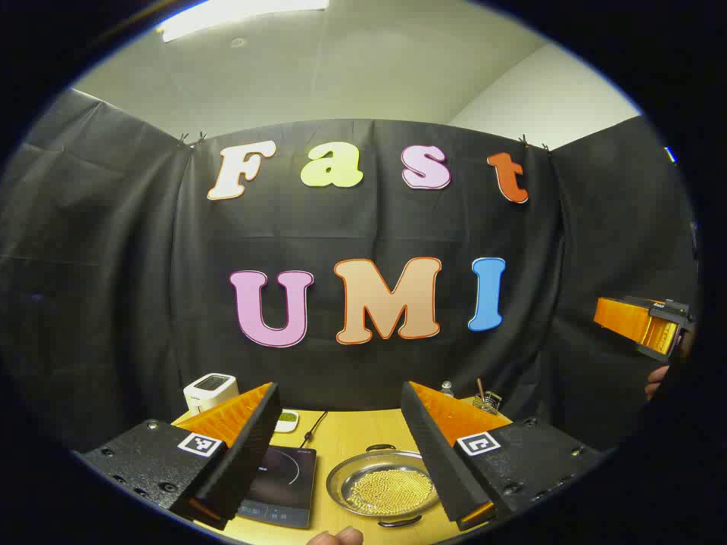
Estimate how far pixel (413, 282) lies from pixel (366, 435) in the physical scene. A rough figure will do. around 0.53 meters
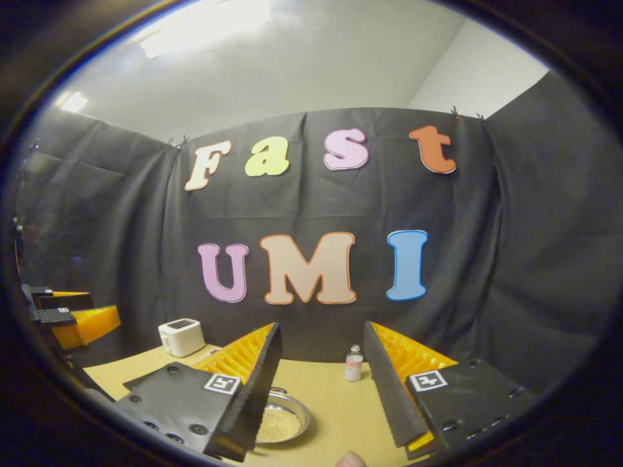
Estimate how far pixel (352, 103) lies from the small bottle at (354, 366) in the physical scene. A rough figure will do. around 1.98 meters
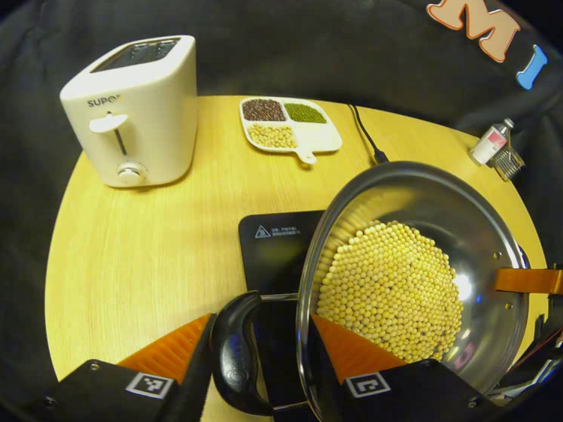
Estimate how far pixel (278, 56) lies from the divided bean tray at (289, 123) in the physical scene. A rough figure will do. around 0.15 meters
